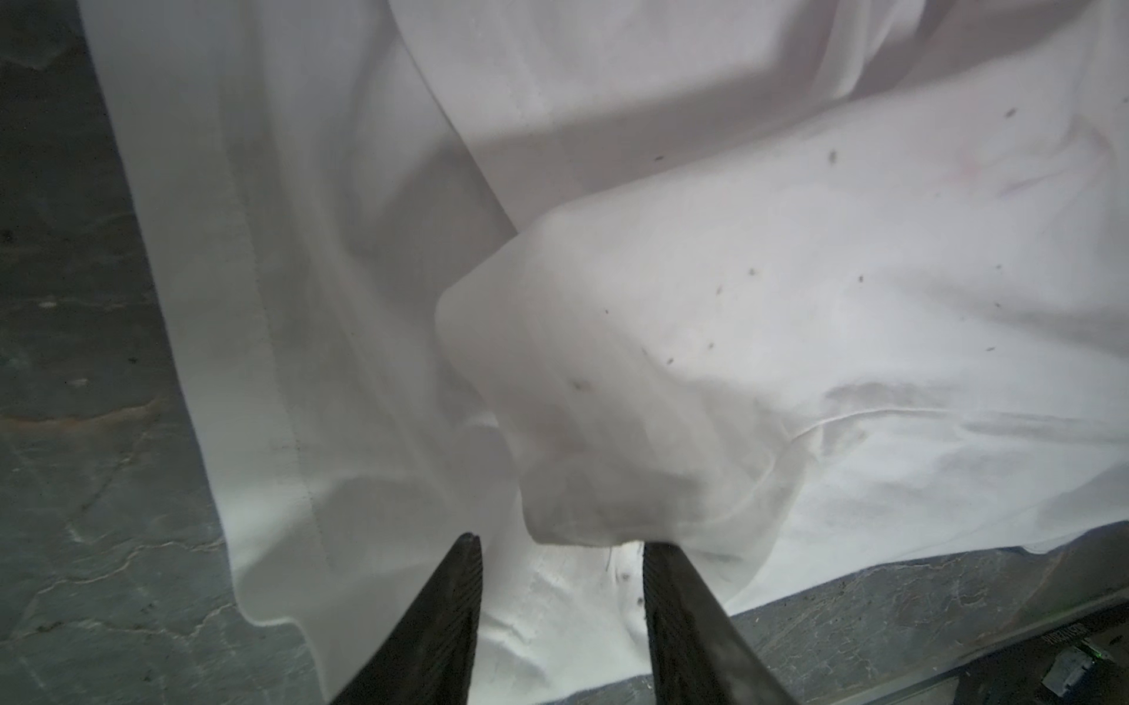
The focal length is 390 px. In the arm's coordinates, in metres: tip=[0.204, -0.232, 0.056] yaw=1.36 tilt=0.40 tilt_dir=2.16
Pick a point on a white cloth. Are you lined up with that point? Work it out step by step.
White cloth: at (794, 275)
Spot straight below the gripper: (521, 469)
Gap right in the picture ≈ 0.063 m
Gap up in the picture ≈ 0.064 m
Picture right, in the arm's axes = (cos(yaw), sin(yaw)) = (cos(1.36), sin(1.36)) = (0.209, 0.978)
Picture up, in the arm's axes = (-sin(yaw), cos(yaw)) = (-0.978, 0.209)
Move = gap right × picture right + gap up × picture up = 0.063 × (0.209, 0.978) + 0.064 × (-0.978, 0.209) = (-0.049, 0.075) m
Target = tip + move = (0.204, -0.232) + (-0.049, 0.075) = (0.155, -0.157) m
Length of the move = √((-0.049)² + 0.075²) = 0.090 m
Lined up (within 0.02 m)? 0.090 ≥ 0.02, so no
